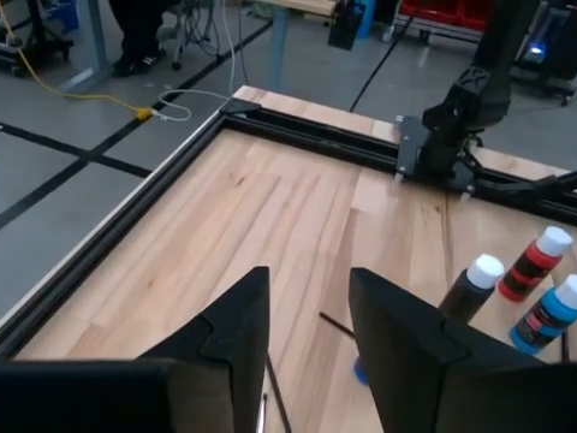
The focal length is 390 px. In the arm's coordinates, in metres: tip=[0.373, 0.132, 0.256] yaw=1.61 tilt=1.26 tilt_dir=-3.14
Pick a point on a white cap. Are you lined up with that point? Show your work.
White cap: pixel (485, 271)
Where the gripper would land if lowered vertically: below the picture
Error right in the picture: about 0.205 m
Error up in the picture: about 0.185 m
Picture right, in the arm's axes = (cos(yaw), sin(yaw)) = (cos(1.61), sin(1.61)) = (-0.039, 0.999)
Picture up, in the arm's axes = (-sin(yaw), cos(yaw)) = (-0.999, -0.039)
Move = error right * picture right + error up * picture up = 0.205 * (-0.039, 0.999) + 0.185 * (-0.999, -0.039) = (-0.193, 0.198) m
New position = tip + move = (0.373, 0.132) + (-0.193, 0.198) = (0.180, 0.330) m
Distance to move = sqrt((-0.193)^2 + 0.198^2) = 0.277 m
Lined up (within 0.02 m)? 0.277 >= 0.02, so no
